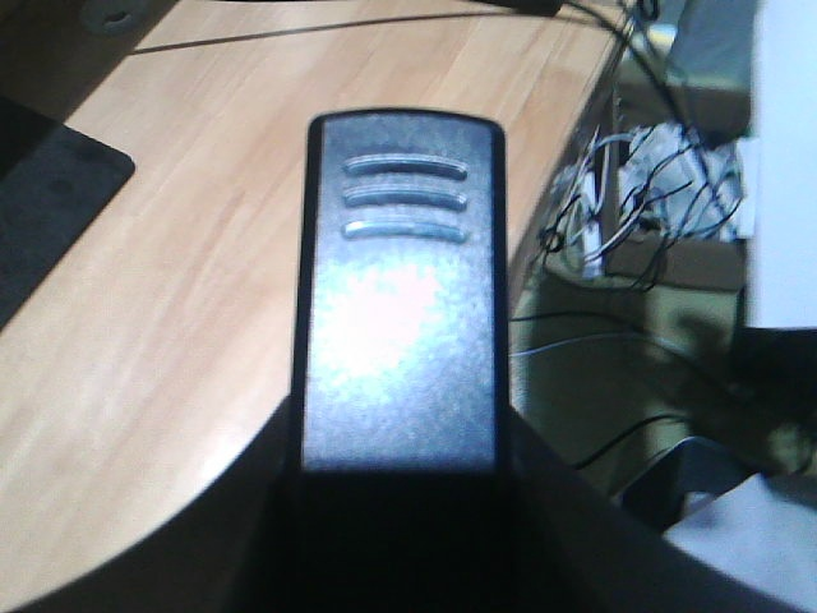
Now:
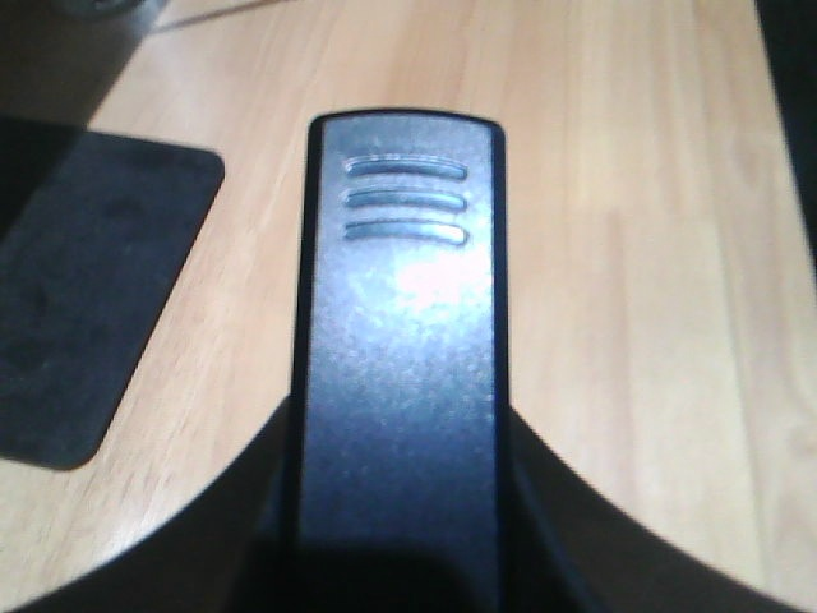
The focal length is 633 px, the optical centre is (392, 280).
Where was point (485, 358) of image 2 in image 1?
moved
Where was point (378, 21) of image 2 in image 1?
[285, 71]
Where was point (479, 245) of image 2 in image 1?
moved
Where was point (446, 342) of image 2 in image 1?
moved
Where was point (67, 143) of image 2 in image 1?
[47, 132]
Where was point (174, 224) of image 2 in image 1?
[86, 204]
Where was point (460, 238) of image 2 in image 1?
moved
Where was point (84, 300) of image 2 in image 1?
[18, 244]
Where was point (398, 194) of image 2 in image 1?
moved
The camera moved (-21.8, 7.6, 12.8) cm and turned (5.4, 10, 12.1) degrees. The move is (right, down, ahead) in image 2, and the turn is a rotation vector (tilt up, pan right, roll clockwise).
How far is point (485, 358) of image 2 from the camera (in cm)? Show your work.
Match in image 1: it moved, so can't triangulate
Estimated depth: about 8.7 cm
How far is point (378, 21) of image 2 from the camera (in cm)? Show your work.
Match in image 1: (285, 71)
Lens distortion: small
With the camera's turn undone = (285, 71) rotated by (-5.4, -10, -12.1) degrees = (134, 165)
Parallax in x = 134 - 378 = -244 px
Pixels from centre = 134 - 392 = -258 px
Depth = (focal length * move right - pixels from centre * move ahead) / parallax = (633 * (-21.8) - (-258) * 12.8) / (-244) = (-13799.4 - (-3302.4)) / (-244) = -10497 / (-244) = 43.0 cm
